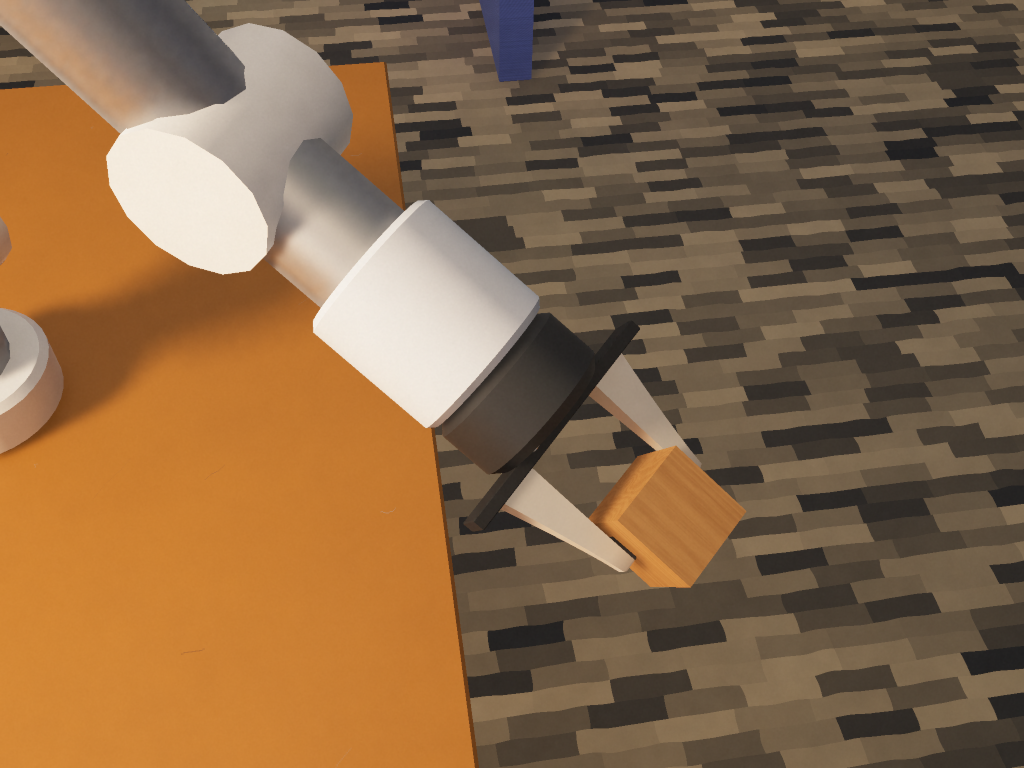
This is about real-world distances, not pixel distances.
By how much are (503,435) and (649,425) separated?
0.074 metres

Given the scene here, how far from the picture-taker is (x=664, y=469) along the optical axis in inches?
17.41

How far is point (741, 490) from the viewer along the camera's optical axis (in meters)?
1.515

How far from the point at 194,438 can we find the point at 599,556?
0.265 m

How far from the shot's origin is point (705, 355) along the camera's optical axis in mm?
1679

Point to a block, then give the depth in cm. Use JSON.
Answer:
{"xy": [668, 517], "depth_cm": 43.9}

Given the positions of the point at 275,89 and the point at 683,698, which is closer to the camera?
the point at 275,89

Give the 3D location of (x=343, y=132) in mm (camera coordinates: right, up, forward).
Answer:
(-71, 106, 449)

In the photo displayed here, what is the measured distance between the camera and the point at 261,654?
51.3 cm

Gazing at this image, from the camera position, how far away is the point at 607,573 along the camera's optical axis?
1.425m

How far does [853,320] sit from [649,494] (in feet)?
4.582

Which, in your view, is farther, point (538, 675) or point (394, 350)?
point (538, 675)

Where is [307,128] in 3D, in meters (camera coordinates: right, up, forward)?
(-0.081, 0.102, 0.422)

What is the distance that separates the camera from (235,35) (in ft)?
1.410

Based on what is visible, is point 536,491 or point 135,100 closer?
point 135,100

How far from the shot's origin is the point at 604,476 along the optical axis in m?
1.527

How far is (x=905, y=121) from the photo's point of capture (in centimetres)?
208.3

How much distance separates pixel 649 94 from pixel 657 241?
434mm
